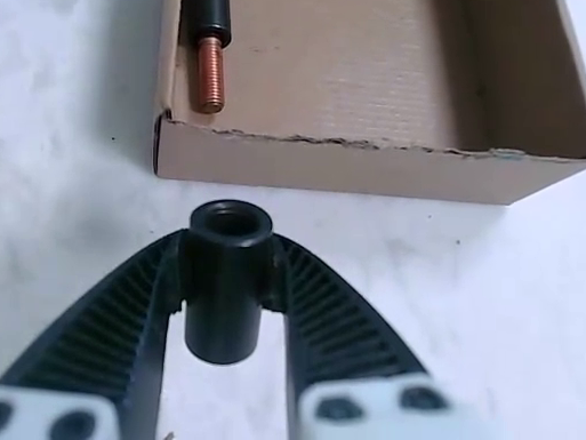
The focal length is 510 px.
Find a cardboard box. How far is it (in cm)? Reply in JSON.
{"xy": [331, 160], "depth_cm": 17.3}
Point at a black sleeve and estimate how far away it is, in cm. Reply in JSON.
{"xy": [226, 292], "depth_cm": 12.2}
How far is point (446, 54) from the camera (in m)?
0.242
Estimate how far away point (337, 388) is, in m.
0.078
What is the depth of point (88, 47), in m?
0.213
